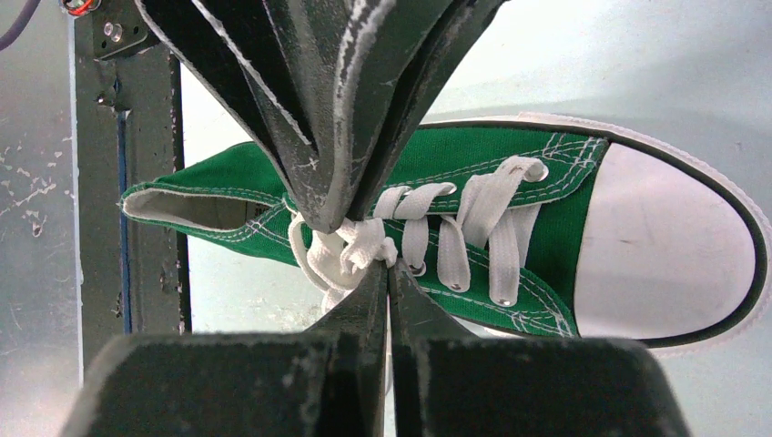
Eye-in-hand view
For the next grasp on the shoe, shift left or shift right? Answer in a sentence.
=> I'd say right.
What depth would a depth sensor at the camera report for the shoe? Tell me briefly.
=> 5.3 inches from the camera.
